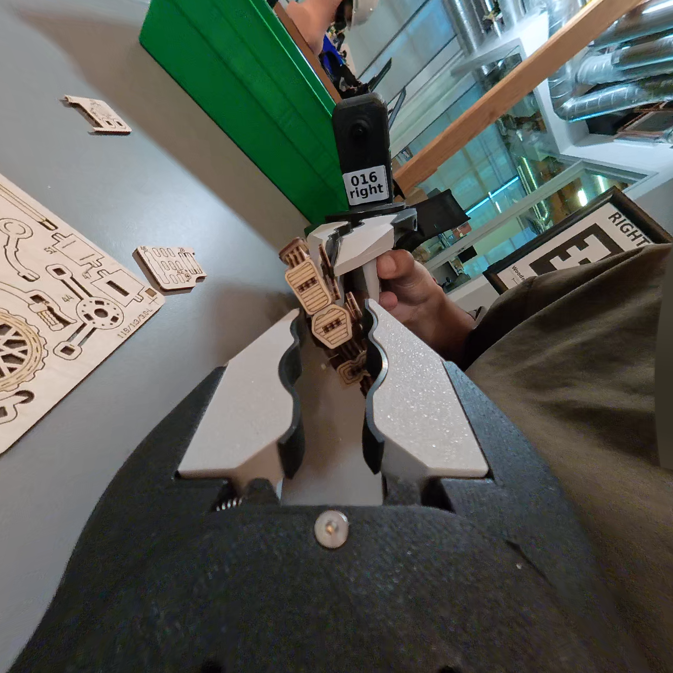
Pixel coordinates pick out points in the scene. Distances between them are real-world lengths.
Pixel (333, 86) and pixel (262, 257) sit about 147 cm from each other.
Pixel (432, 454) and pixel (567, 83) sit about 438 cm from each other.
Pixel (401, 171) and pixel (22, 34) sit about 270 cm from each other.
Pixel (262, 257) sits 25 cm from the camera.
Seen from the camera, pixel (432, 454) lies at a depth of 7 cm.
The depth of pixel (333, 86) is 128 cm.
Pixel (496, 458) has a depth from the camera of 7 cm.
